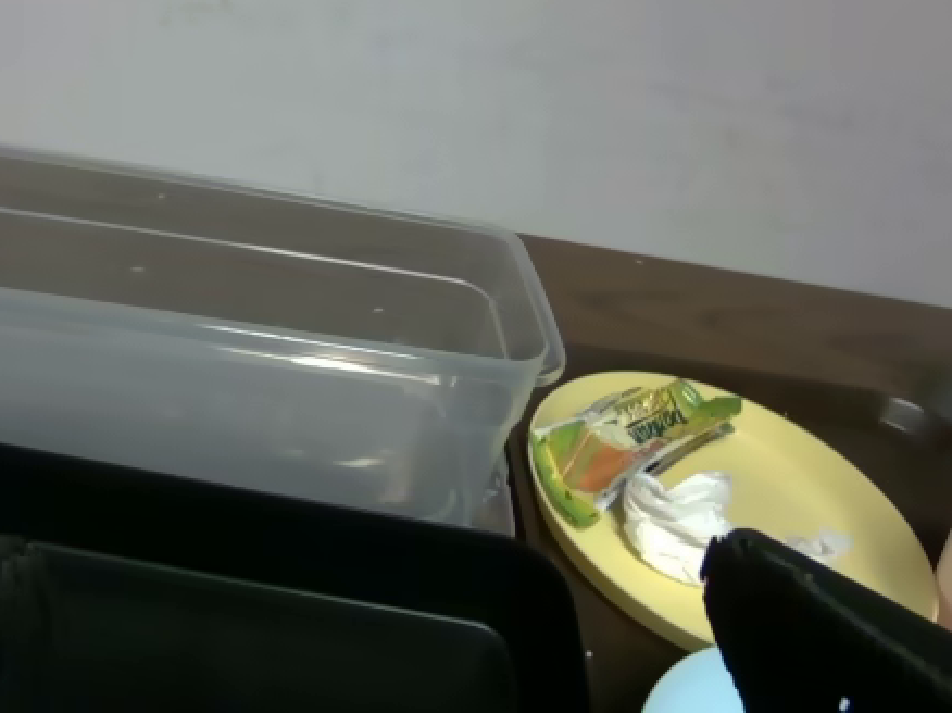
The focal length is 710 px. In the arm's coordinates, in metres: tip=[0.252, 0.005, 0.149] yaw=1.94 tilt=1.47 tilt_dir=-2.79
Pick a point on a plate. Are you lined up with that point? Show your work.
Plate: at (805, 494)
Spot straight below the gripper: below the picture
Gap right in the picture: about 0.260 m
Gap up in the picture: about 0.206 m
Picture right, in the arm's axes = (cos(yaw), sin(yaw)) = (cos(1.94), sin(1.94)) = (-0.361, 0.933)
Picture up, in the arm's axes = (-sin(yaw), cos(yaw)) = (-0.933, -0.361)
Move = gap right * picture right + gap up * picture up = 0.260 * (-0.361, 0.933) + 0.206 * (-0.933, -0.361) = (-0.286, 0.168) m
Goal = tip + move = (0.252, 0.005) + (-0.286, 0.168) = (-0.034, 0.173) m
Distance to move = sqrt((-0.286)^2 + 0.168^2) = 0.332 m
Lined up (within 0.02 m)? 0.332 >= 0.02, so no
